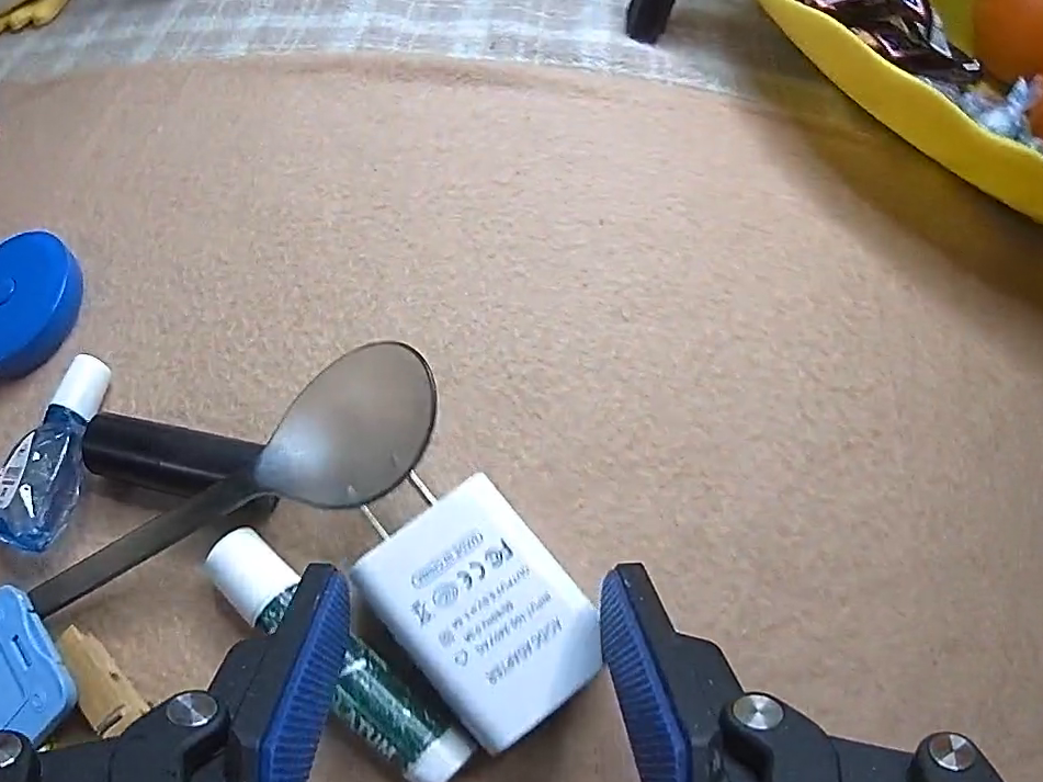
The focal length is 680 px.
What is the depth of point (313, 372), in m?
0.173
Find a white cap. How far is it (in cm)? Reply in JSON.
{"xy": [247, 567], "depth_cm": 13.5}
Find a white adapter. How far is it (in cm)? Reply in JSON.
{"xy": [478, 602], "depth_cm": 12.5}
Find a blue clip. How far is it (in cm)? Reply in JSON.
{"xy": [3, 677], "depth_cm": 12.3}
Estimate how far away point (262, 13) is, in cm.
24.8
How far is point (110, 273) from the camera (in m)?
0.190
